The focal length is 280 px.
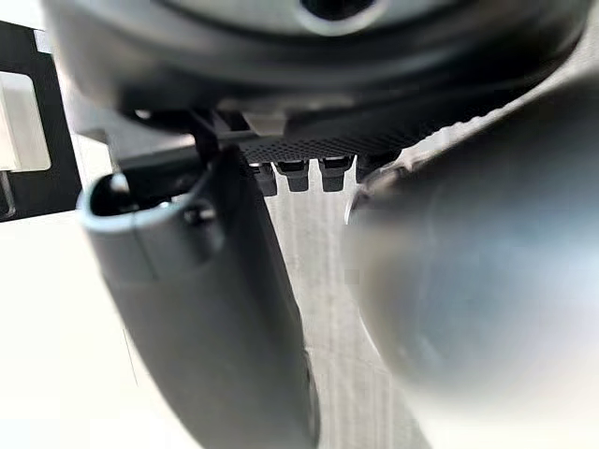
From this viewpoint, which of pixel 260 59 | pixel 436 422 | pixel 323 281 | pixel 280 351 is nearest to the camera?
pixel 260 59

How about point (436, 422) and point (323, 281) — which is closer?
point (436, 422)

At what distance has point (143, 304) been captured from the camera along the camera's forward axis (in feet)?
0.154

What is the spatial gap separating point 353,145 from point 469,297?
0.165 feet

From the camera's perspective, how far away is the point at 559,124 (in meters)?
0.070

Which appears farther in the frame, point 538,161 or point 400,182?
point 400,182

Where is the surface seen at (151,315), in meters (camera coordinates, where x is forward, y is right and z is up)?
(0.048, -0.026, -0.015)

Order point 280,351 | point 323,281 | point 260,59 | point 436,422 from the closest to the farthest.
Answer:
1. point 260,59
2. point 280,351
3. point 436,422
4. point 323,281

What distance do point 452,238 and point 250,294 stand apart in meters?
0.056

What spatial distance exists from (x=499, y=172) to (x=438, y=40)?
4.8 centimetres

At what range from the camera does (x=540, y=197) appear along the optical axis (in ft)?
0.222

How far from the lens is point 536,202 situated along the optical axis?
0.068 metres

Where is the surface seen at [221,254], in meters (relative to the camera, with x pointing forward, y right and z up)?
(0.050, -0.015, -0.005)

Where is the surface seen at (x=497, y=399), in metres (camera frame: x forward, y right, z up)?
(0.072, 0.050, -0.044)

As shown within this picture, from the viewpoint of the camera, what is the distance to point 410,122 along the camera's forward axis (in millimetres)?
61

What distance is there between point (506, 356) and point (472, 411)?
0.066 ft

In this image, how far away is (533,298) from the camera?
66mm

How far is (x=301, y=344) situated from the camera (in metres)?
0.074

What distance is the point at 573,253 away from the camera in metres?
0.063

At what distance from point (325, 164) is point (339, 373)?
837 millimetres

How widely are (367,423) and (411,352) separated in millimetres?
872

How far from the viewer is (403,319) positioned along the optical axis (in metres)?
0.084

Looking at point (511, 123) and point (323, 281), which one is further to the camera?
point (323, 281)
